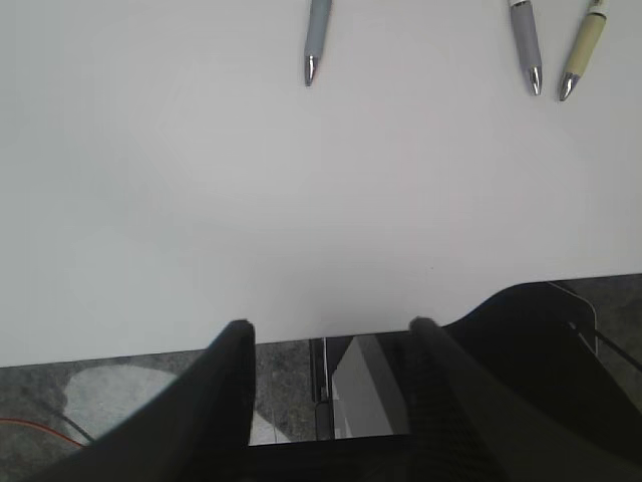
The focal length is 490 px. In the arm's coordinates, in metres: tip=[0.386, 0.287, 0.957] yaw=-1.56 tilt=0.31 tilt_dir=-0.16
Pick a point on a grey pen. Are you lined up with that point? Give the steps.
Grey pen: pixel (313, 60)
Where the gripper would land: (309, 257)
Error right in the image ≈ 0.000 m
Error up in the image ≈ 0.120 m
Image right, in the arm's axes = (cos(yaw), sin(yaw)) = (cos(-1.56), sin(-1.56)) = (0.011, -1.000)
Image up, in the arm's axes = (-sin(yaw), cos(yaw)) = (1.000, 0.011)
Move = error right × image right + error up × image up = 0.000 × (0.011, -1.000) + 0.120 × (1.000, 0.011) = (0.120, 0.001) m
Target = tip + move = (0.386, 0.287) + (0.120, 0.001) = (0.506, 0.288) m
Length of the move = √(0.120² + 0.001²) = 0.120 m
Lined up (within 0.02 m)? 0.120 ≥ 0.02, so no
